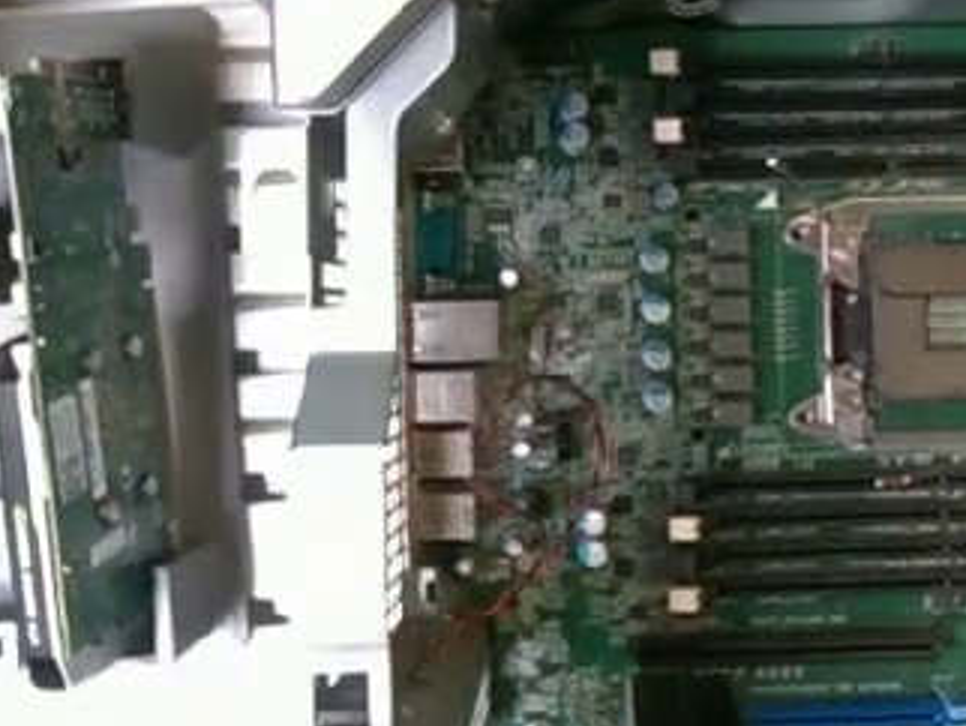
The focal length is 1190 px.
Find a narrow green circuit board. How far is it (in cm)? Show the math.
Position in the image: (76, 388)
Edges: (42, 68), (109, 658)
Size in the image = √((109 - 42)² + (658 - 68)²) = 594 px
Real size ≈ 15.7 cm
Distance from the camera = focal length × real size / size in the image = 1190 × 15.7 / 594 = 31.5 cm
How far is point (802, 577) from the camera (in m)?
0.35
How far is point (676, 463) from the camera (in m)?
0.36
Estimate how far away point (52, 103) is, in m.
0.30
